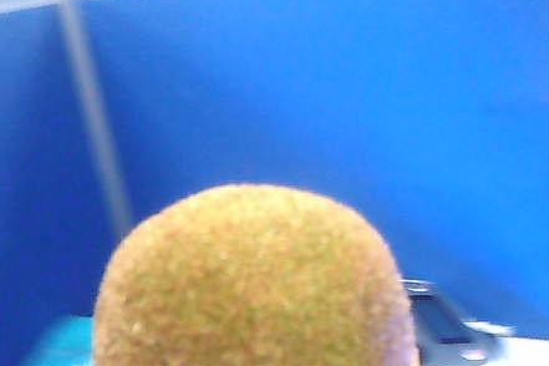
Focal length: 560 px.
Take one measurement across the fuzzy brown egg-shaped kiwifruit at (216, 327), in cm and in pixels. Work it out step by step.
Actual size ≈ 4.8 cm
Edges: (95, 327), (412, 327)
Size in pixels = 412 - 95 = 317 px
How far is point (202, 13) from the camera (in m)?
0.63
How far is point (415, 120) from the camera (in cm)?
59.3
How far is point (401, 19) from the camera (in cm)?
55.6
